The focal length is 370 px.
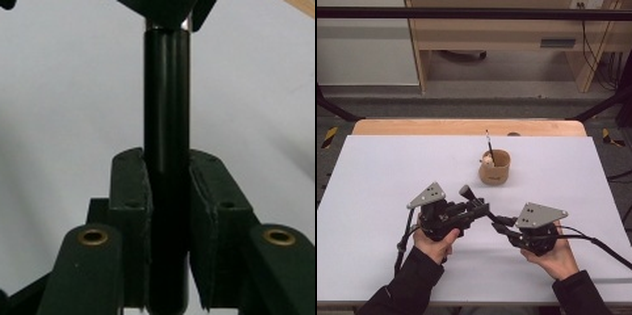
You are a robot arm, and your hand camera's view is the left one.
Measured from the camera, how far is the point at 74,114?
26.9 cm

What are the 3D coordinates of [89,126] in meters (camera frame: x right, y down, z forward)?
(-0.050, -0.023, 0.264)

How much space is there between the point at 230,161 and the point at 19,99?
6.44 inches

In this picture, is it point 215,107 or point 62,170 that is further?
point 215,107

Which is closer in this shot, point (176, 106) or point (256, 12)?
point (176, 106)

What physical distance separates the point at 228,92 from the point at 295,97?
0.201 ft

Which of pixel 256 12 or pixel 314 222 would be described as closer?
pixel 314 222

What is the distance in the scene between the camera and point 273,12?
1.456 feet

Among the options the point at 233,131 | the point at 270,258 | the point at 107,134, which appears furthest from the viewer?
the point at 233,131

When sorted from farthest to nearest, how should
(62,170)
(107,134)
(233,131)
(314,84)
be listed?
1. (314,84)
2. (233,131)
3. (107,134)
4. (62,170)

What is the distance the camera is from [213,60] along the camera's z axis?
0.350m

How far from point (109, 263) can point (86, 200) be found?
0.164m

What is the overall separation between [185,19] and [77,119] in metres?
0.201

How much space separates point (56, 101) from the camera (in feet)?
0.903

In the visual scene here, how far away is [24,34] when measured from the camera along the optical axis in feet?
1.082

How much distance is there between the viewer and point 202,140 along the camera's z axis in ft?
0.899

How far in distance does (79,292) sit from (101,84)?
259mm

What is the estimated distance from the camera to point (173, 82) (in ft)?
0.260

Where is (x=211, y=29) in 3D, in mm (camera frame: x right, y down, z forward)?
(57, -137, 392)

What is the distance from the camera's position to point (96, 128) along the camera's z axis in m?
0.263

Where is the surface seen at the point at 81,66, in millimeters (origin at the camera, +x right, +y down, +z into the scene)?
(-66, -79, 311)

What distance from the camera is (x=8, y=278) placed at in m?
0.180

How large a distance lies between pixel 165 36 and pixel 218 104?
0.235 m
